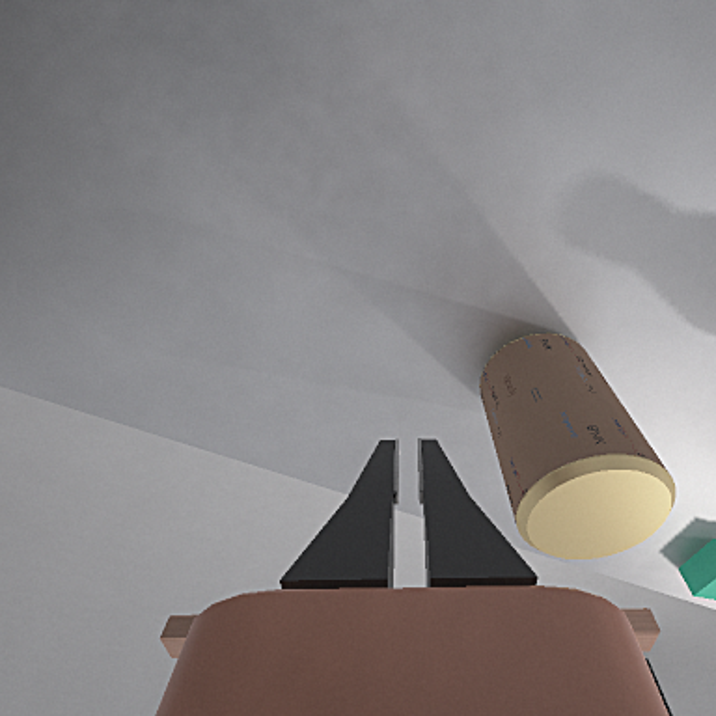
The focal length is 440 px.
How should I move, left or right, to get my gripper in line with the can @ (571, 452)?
right
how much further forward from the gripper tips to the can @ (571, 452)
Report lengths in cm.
2.1cm
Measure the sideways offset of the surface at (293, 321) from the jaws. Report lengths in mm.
68mm to the left
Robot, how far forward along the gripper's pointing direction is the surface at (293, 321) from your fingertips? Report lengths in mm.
116mm
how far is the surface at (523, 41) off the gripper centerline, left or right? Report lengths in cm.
5.1cm to the right
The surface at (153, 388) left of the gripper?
yep
